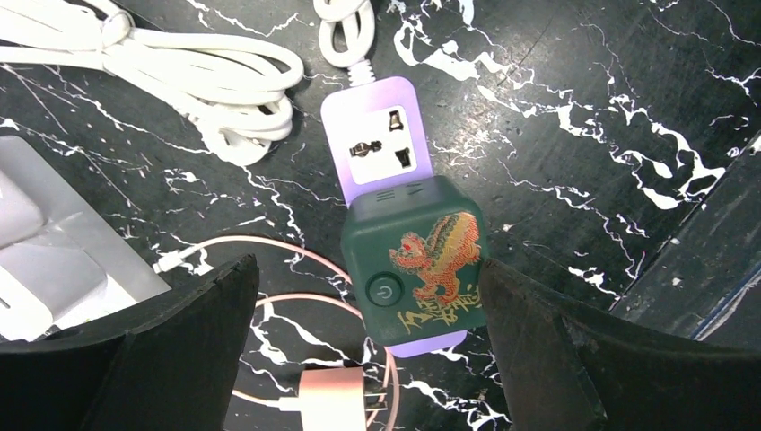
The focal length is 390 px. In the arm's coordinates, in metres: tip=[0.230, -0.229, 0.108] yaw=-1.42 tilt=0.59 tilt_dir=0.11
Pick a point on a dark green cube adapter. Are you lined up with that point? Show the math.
Dark green cube adapter: pixel (417, 268)
Going straight down, the gripper lands at: (367, 262)
Gap right in the picture ≈ 0.020 m
Gap up in the picture ≈ -0.002 m
Picture right, in the arm's axes = (cos(yaw), sin(yaw)) = (cos(-1.42), sin(-1.42)) = (0.150, -0.989)
Picture up, in the arm's axes = (-sin(yaw), cos(yaw)) = (0.989, 0.150)
Move = gap right * picture right + gap up * picture up = 0.020 * (0.150, -0.989) + (-0.002) * (0.989, 0.150) = (0.001, -0.020) m
Goal = tip + move = (0.230, -0.229) + (0.001, -0.020) = (0.231, -0.249) m
Distance to move = sqrt(0.001^2 + (-0.020)^2) = 0.02002 m
Lined up (within 0.02 m)? 0.02002 >= 0.02, so no
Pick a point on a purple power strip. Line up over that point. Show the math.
Purple power strip: pixel (377, 153)
Going straight down, the gripper lands at: (367, 262)
Gap right in the picture ≈ 0.007 m
Gap up in the picture ≈ 0.036 m
Picture right, in the arm's axes = (cos(yaw), sin(yaw)) = (cos(-1.42), sin(-1.42)) = (0.150, -0.989)
Picture up, in the arm's axes = (-sin(yaw), cos(yaw)) = (0.989, 0.150)
Move = gap right * picture right + gap up * picture up = 0.007 * (0.150, -0.989) + 0.036 * (0.989, 0.150) = (0.037, -0.002) m
Goal = tip + move = (0.230, -0.229) + (0.037, -0.002) = (0.267, -0.231) m
Distance to move = sqrt(0.037^2 + (-0.002)^2) = 0.037 m
Lined up before the move (within 0.02 m)? 0.037 >= 0.02, so no
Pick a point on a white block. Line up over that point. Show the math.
White block: pixel (36, 268)
Going straight down, the gripper lands at: (367, 262)
Gap right in the picture ≈ -0.158 m
Gap up in the picture ≈ -0.015 m
Picture right, in the arm's axes = (cos(yaw), sin(yaw)) = (cos(-1.42), sin(-1.42)) = (0.150, -0.989)
Picture up, in the arm's axes = (-sin(yaw), cos(yaw)) = (0.989, 0.150)
Move = gap right * picture right + gap up * picture up = -0.158 * (0.150, -0.989) + (-0.015) * (0.989, 0.150) = (-0.039, 0.154) m
Goal = tip + move = (0.230, -0.229) + (-0.039, 0.154) = (0.191, -0.075) m
Distance to move = sqrt((-0.039)^2 + 0.154^2) = 0.159 m
Lined up before the move (within 0.02 m)? 0.159 >= 0.02, so no
